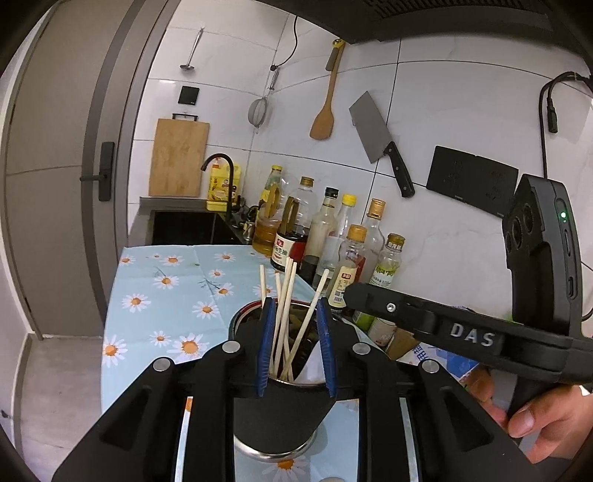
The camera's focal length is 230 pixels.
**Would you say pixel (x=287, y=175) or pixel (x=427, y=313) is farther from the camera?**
pixel (x=287, y=175)

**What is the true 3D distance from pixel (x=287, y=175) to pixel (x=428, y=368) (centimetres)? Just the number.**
78.8

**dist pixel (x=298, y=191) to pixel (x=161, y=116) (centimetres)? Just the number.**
78.5

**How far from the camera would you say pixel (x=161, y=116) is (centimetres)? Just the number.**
77.3

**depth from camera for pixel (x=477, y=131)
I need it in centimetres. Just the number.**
27.2

